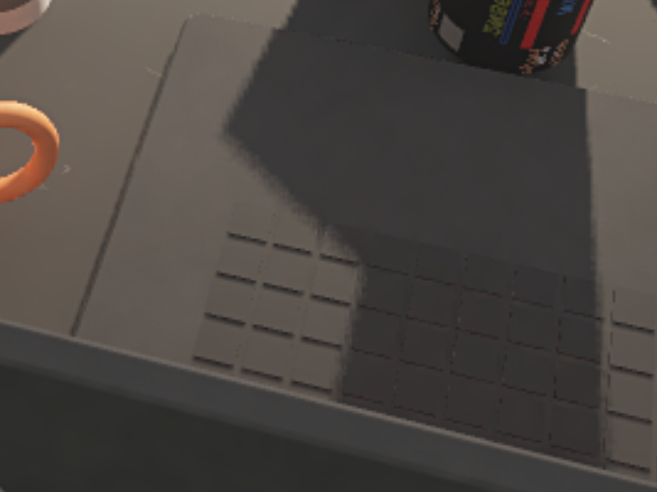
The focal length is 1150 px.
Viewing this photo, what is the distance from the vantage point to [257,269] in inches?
18.23

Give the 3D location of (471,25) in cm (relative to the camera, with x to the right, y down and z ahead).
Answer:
(6.3, -9.8, 52.3)

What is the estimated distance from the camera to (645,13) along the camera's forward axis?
57.7cm

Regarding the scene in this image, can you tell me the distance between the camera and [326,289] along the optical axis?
18.19 inches

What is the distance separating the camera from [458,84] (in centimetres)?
52.6

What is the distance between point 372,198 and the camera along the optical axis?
489mm

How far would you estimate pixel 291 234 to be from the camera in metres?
0.47

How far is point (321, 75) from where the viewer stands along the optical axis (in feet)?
1.71

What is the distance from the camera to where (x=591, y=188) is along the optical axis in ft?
1.65

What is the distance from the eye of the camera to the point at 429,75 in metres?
0.53
